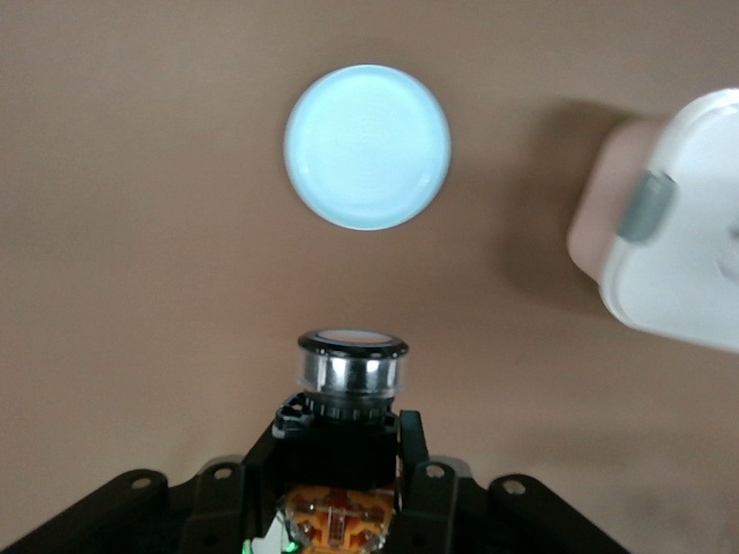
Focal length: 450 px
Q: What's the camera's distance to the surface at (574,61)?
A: 20.2 inches
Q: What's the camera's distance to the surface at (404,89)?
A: 19.7 inches
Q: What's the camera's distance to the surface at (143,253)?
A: 22.0 inches
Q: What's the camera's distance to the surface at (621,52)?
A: 20.2 inches
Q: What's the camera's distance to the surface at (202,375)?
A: 24.6 inches
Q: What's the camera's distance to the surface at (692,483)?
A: 30.2 inches
